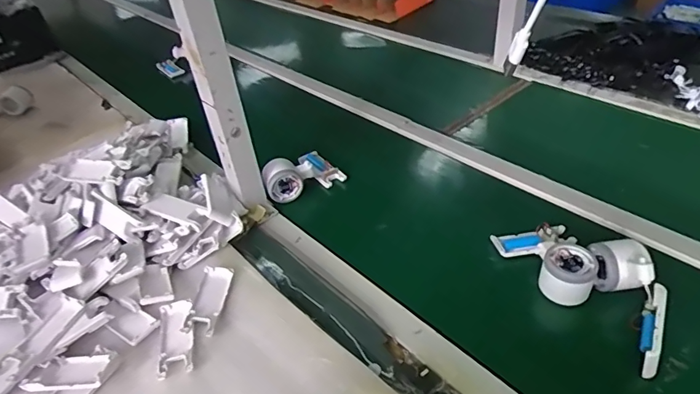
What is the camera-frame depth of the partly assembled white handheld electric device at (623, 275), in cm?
52.0
